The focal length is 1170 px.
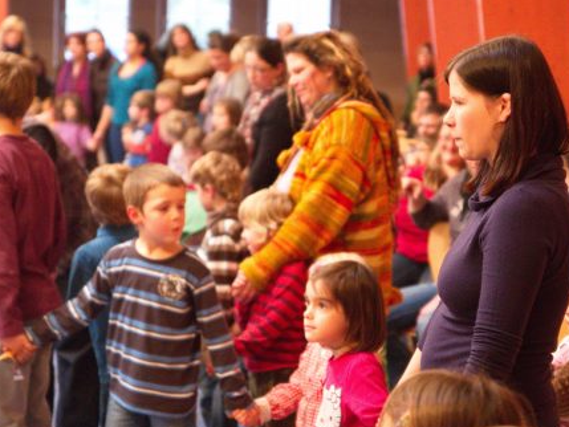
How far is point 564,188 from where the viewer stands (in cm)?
229

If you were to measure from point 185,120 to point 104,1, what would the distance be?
9.85 meters

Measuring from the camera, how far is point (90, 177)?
4391 mm

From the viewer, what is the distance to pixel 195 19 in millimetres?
17259

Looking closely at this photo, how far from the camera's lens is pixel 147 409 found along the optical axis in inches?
145

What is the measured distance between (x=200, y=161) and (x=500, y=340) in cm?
269

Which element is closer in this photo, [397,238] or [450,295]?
[450,295]

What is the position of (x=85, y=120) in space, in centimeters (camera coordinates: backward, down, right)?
(-1070, -85, -181)

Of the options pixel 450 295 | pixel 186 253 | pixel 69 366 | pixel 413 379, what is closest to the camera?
pixel 413 379

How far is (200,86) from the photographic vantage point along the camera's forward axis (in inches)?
433

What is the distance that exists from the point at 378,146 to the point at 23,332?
129 cm

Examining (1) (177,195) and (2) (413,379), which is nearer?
(2) (413,379)

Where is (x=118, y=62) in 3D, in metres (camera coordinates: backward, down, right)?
(-11.74, -1.50, -1.65)

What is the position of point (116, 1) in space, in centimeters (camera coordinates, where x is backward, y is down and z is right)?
(-1730, -311, -247)

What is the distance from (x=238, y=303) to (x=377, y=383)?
1156 mm

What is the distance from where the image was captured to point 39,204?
12.5 feet

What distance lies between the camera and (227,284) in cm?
444

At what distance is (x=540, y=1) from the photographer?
596 cm

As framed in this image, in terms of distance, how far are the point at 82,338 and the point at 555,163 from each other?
9.00 ft

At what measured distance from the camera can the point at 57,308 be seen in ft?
12.6

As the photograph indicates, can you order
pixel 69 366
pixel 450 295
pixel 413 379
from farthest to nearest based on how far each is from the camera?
pixel 69 366 → pixel 450 295 → pixel 413 379

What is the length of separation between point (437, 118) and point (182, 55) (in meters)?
4.65

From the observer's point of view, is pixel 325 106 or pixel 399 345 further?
pixel 399 345
